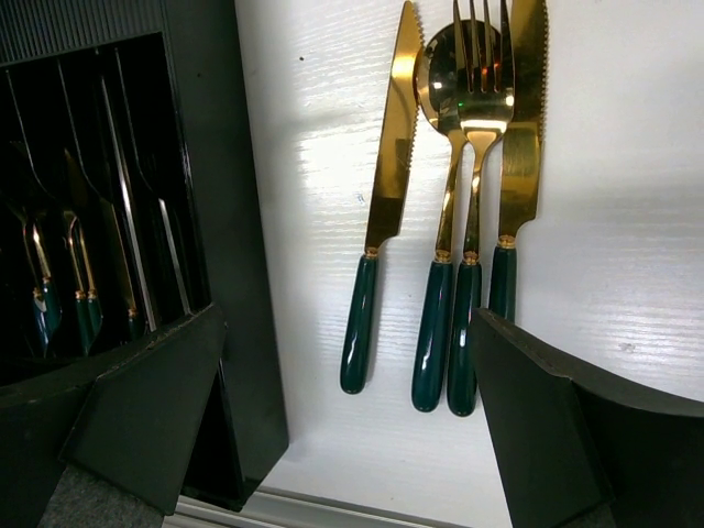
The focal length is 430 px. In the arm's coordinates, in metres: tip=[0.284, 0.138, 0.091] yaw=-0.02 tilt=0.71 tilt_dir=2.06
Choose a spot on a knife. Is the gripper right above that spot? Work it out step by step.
Knife: at (402, 107)
Going straight down, the gripper lands at: (411, 261)
Gap right in the picture ≈ -0.006 m
Gap up in the picture ≈ 0.074 m
Picture right, in the arm's axes = (cos(yaw), sin(yaw)) = (cos(-0.02), sin(-0.02)) = (1.000, -0.020)
Picture up, in the arm's axes = (-sin(yaw), cos(yaw)) = (0.020, 1.000)
Move = gap right × picture right + gap up × picture up = -0.006 × (1.000, -0.020) + 0.074 × (0.020, 1.000) = (-0.005, 0.074) m
Target = tip + move = (0.284, 0.138) + (-0.005, 0.074) = (0.279, 0.212) m
Distance to move = √((-0.005)² + 0.074²) = 0.074 m
Lined up (within 0.02 m)? 0.074 ≥ 0.02, so no
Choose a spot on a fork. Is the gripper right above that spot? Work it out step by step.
Fork: at (485, 79)
Going straight down, the gripper lands at: (411, 261)
Gap right in the picture ≈ 0.031 m
Gap up in the picture ≈ 0.083 m
Picture right, in the arm's axes = (cos(yaw), sin(yaw)) = (cos(-0.02), sin(-0.02)) = (1.000, -0.020)
Picture up, in the arm's axes = (-sin(yaw), cos(yaw)) = (0.020, 1.000)
Move = gap right × picture right + gap up × picture up = 0.031 × (1.000, -0.020) + 0.083 × (0.020, 1.000) = (0.033, 0.082) m
Target = tip + move = (0.284, 0.138) + (0.033, 0.082) = (0.317, 0.220) m
Distance to move = √(0.033² + 0.082²) = 0.088 m
Lined up (within 0.02 m)? 0.088 ≥ 0.02, so no
